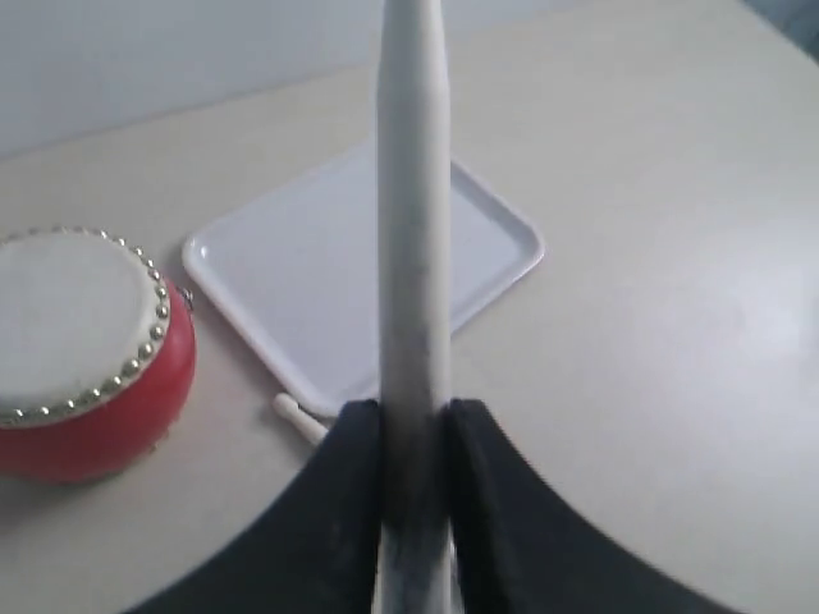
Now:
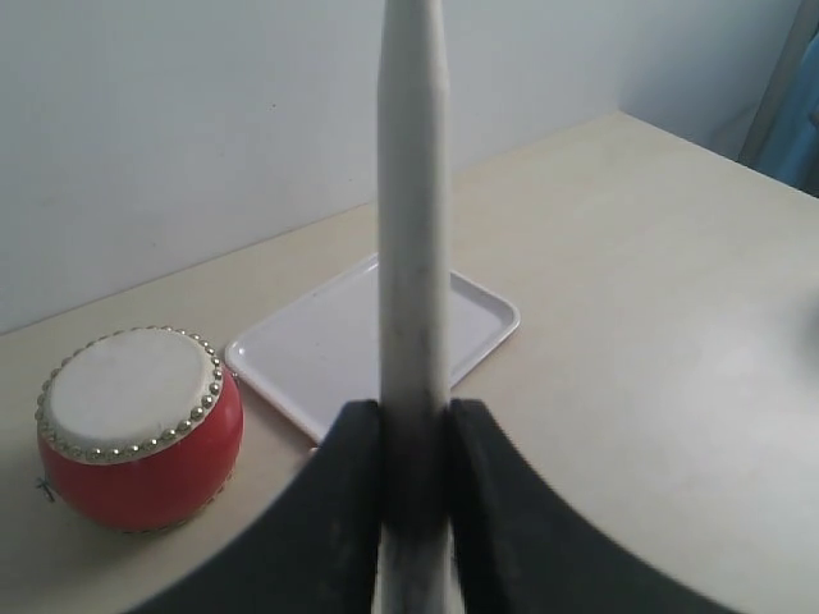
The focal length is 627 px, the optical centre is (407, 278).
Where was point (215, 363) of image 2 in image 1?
[161, 295]
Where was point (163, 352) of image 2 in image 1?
[92, 271]
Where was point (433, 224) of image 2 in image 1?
moved
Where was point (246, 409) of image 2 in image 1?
[200, 331]
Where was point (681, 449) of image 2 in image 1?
[707, 438]
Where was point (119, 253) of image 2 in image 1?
[54, 100]
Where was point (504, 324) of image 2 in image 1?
[525, 253]
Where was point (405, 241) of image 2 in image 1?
moved
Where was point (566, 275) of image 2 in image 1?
[603, 197]
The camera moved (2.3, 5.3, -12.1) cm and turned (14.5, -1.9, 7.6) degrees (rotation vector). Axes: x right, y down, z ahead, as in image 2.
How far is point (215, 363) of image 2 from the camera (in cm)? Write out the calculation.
In image 1: (161, 295)
Lens distortion: small
Without the rotation = (161, 295) rotated by (-14.5, 1.9, -7.6) degrees = (189, 490)
Disparity in y = 490 − 363 = 127 px
Pixels from centre = 490 − 278 = 212 px
Depth = (focal length × move down − pixels from centre × move ahead) ÷ disparity = (627 × 5.3 − 212 × (-12.1)) ÷ 127 = (3323.1 − (-2565.2)) ÷ 127 = 5888.3 ÷ 127 = 46.4 cm
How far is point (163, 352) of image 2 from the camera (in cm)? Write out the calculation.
In image 1: (92, 271)
Lens distortion: small
Without the rotation = (92, 271) rotated by (-14.5, 1.9, -7.6) degrees = (119, 473)
Disparity in y = 473 − 352 = 121 px
Pixels from centre = 473 − 278 = 195 px
Depth = (focal length × move down − pixels from centre × move ahead) ÷ disparity = (627 × 5.3 − 195 × (-12.1)) ÷ 121 = (3323.1 − (-2359.5)) ÷ 121 = 5682.6 ÷ 121 = 47.0 cm
